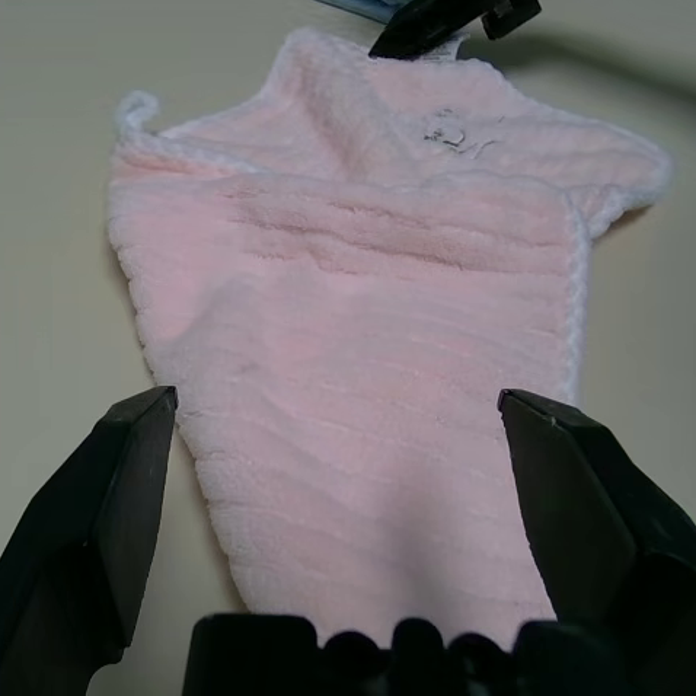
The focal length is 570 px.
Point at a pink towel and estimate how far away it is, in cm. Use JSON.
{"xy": [353, 248], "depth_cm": 24.1}
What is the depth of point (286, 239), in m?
0.246
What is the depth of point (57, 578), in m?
0.072
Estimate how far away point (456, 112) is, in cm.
34.2
